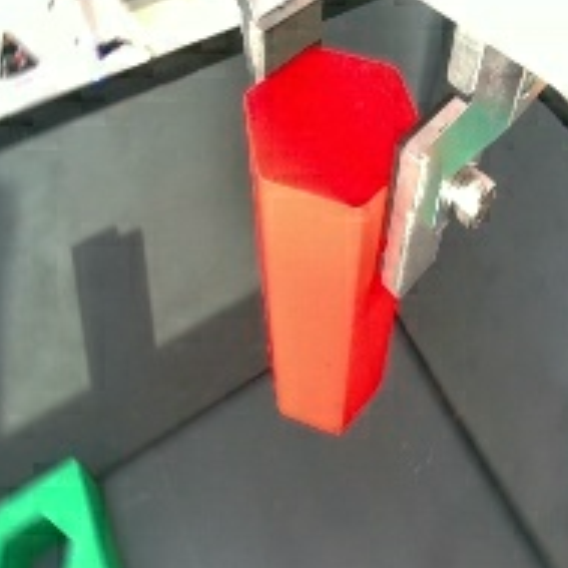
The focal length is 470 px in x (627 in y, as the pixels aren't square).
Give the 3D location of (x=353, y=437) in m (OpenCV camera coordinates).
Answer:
(0.064, 0.106, 0.429)

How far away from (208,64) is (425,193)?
0.324 meters

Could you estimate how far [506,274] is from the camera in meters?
0.412

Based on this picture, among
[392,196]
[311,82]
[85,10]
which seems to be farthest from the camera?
[85,10]

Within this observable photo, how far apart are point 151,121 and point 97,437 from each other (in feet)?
0.658

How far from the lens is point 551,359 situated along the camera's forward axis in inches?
15.13

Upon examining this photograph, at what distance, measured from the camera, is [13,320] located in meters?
0.366

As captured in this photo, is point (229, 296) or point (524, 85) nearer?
point (524, 85)

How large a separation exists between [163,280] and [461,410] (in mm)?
281

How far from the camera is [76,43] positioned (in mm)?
525

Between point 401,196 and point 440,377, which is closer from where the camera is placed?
point 401,196

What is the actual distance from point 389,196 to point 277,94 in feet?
0.135

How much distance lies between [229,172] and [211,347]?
0.384 ft

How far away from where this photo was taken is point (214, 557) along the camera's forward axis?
1.259ft

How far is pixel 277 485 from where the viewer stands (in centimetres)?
40.9

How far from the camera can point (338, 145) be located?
125mm

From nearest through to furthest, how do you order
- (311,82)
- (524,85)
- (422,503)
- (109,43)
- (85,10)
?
(524,85) < (311,82) < (422,503) < (109,43) < (85,10)

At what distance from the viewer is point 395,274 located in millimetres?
121

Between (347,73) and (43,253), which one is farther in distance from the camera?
(43,253)

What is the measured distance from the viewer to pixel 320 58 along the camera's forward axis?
0.142m

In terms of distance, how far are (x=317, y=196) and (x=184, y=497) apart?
1.112 feet

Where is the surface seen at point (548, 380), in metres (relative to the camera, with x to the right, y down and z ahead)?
(0.225, 0.061, 0.384)

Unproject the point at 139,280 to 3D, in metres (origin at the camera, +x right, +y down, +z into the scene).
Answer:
(-0.118, -0.002, 0.396)
